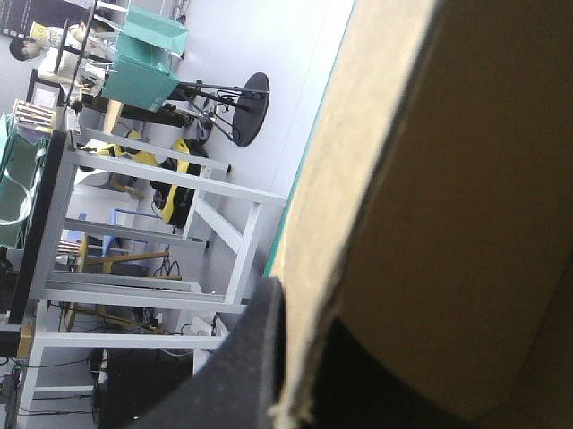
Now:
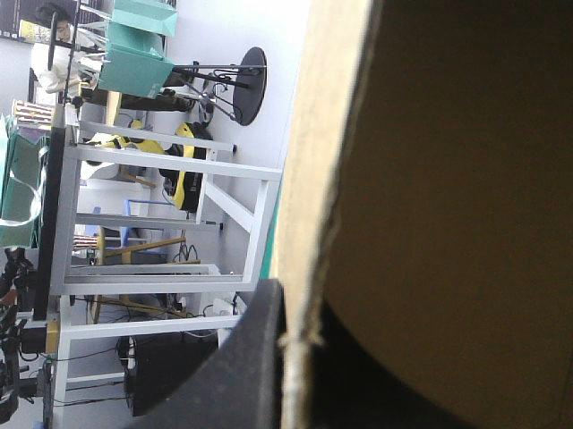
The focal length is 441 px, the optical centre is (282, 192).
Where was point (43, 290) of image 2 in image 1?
[24, 292]
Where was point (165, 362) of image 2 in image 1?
[137, 378]
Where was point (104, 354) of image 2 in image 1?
[75, 365]
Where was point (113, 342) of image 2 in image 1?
[85, 354]
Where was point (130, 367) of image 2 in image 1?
[100, 381]
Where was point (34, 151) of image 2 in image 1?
[32, 152]
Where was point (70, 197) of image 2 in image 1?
[62, 201]
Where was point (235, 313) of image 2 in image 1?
[213, 334]
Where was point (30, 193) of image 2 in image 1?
[22, 193]
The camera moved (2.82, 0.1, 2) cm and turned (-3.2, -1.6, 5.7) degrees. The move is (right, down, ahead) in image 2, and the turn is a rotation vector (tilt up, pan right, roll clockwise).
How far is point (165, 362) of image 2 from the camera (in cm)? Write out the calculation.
Same point in image 1: (137, 378)
Lens distortion: small
Corrected for the turn = (137, 378) rotated by (3.2, 1.6, -5.7) degrees = (171, 361)
Shift in x = 171 - 165 = 6 px, too small to triangulate
Depth by eye: about 226.6 cm
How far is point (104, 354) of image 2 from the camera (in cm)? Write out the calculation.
Same point in image 1: (75, 365)
Lens distortion: small
Corrected for the turn = (75, 365) rotated by (3.2, 1.6, -5.7) degrees = (110, 354)
Shift in x = 110 - 104 = 6 px, too small to triangulate
Depth by eye: about 232.7 cm
